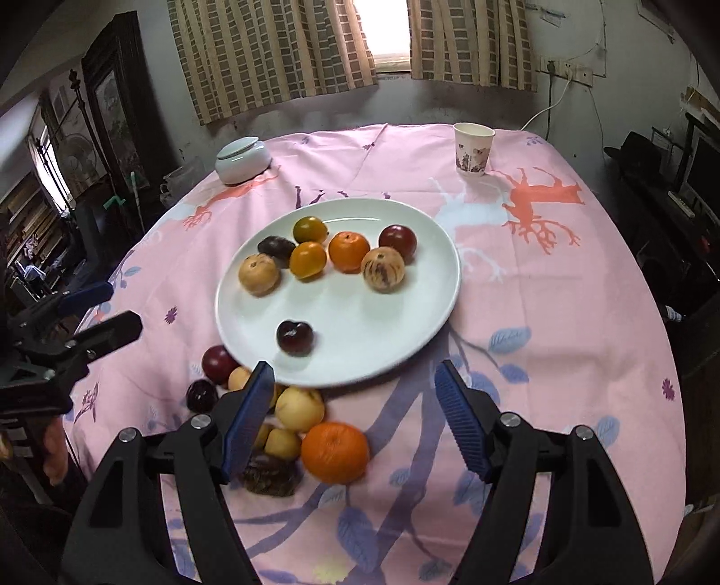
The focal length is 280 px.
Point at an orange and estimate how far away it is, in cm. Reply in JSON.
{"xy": [334, 451], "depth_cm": 15.8}
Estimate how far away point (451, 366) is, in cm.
10.9
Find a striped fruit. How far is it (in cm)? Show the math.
Position in the image: (383, 269)
Endpoints: (362, 275), (404, 264)
Size in pixels = √((404 - 362)² + (275 - 264)²) = 43 px
True size ≈ 4.1 cm
Distance from the camera = focal length · true size / size in pixels = 280 · 4.1 / 43 = 26.7 cm
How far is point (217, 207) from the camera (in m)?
0.505
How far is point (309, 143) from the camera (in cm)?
64.6
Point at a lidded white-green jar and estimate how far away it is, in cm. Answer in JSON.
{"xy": [243, 160], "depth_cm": 53.6}
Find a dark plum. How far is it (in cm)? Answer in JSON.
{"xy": [295, 338], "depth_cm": 23.1}
